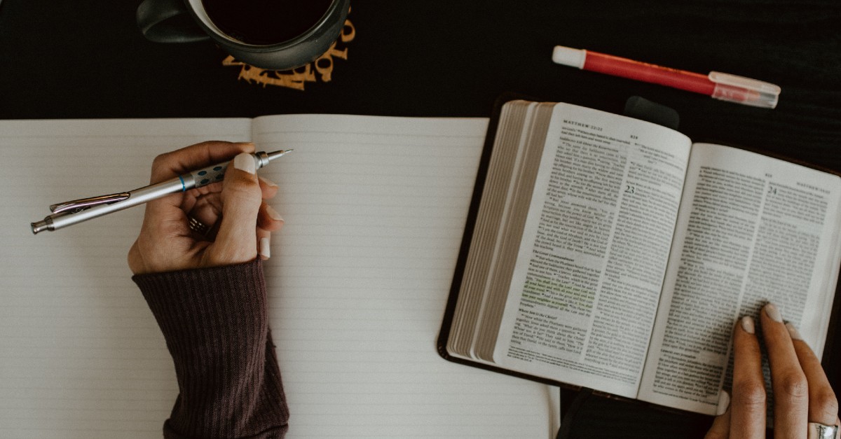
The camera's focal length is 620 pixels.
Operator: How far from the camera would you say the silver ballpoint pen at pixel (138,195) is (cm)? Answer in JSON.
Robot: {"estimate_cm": 32.1}
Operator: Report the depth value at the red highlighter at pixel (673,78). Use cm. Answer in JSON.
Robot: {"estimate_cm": 37.1}
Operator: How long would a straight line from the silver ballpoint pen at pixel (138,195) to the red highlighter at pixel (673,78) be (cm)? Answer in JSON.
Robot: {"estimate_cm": 31.1}
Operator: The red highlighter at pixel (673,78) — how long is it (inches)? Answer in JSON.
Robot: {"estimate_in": 5.4}
